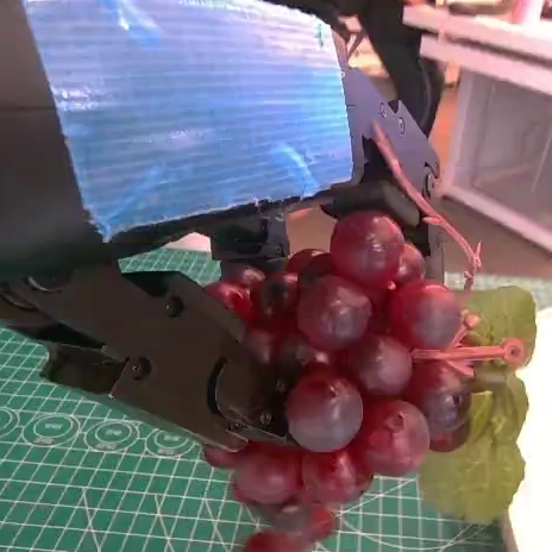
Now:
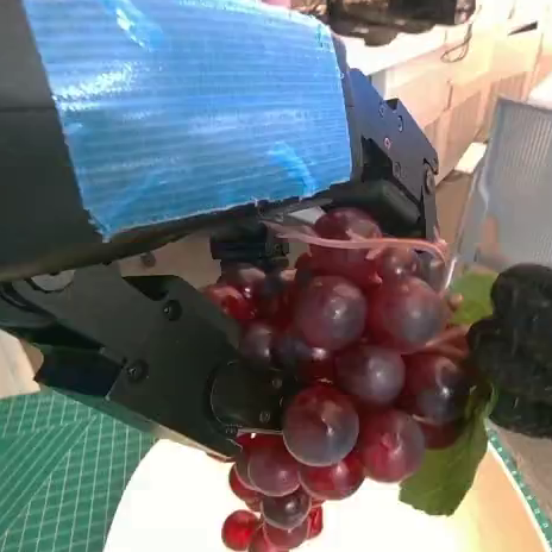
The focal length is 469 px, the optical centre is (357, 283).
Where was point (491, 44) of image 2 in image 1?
out of view
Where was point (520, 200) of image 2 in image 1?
out of view
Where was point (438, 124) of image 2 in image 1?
out of view
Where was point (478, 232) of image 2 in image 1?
out of view
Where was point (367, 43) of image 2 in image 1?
out of view
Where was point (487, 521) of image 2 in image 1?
out of view
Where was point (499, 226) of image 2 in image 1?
out of view
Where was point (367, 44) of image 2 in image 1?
out of view
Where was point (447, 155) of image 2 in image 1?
out of view
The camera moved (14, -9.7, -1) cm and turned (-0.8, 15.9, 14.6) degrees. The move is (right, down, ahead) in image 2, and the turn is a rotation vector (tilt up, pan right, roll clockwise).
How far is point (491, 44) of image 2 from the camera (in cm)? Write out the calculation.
In image 1: out of view, so can't triangulate
Estimated depth ≈ 237.2 cm
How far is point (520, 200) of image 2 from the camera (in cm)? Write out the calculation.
In image 1: out of view, so can't triangulate
Estimated depth ≈ 97.5 cm
